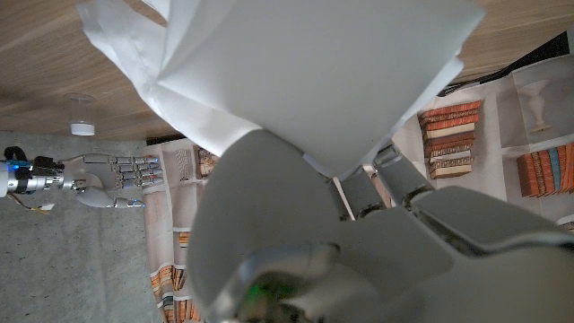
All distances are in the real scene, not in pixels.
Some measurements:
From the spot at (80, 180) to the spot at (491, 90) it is 113 cm.
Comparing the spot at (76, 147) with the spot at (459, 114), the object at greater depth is the spot at (76, 147).
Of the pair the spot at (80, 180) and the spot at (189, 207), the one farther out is the spot at (189, 207).
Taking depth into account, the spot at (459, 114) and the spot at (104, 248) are 146 cm apart.
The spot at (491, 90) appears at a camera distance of 56 cm.
